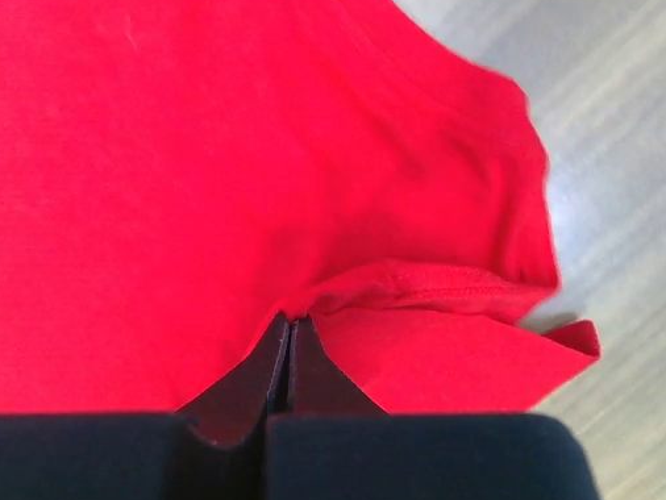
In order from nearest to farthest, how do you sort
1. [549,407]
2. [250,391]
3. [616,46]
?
[250,391] < [616,46] < [549,407]

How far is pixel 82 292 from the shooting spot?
23.2 cm

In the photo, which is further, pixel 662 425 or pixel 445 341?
pixel 662 425

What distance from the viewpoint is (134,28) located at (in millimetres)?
213

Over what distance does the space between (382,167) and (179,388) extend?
14.0 centimetres

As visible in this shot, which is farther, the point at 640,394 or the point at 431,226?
the point at 640,394

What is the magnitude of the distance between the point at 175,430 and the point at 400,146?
198 mm

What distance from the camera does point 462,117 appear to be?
22.2 centimetres

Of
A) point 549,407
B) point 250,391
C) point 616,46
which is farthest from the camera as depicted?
point 549,407

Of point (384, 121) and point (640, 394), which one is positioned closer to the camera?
point (384, 121)

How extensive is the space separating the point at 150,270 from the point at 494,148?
161 millimetres

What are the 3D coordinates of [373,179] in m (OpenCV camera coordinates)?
(0.017, -0.031, 0.226)

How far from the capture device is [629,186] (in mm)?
231

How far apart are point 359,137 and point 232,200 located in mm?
62

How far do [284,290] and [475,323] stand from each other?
0.085m

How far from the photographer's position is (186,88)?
0.218m

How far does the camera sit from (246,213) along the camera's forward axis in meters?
0.229

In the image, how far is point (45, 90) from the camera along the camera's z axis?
216 millimetres

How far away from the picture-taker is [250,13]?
213 millimetres

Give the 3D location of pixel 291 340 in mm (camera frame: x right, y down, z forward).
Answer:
(-10, 22, 124)

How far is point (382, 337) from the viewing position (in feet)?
0.742

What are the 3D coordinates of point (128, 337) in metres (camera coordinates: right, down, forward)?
(-0.096, 0.041, 0.236)

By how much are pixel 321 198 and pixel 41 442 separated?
0.199 metres
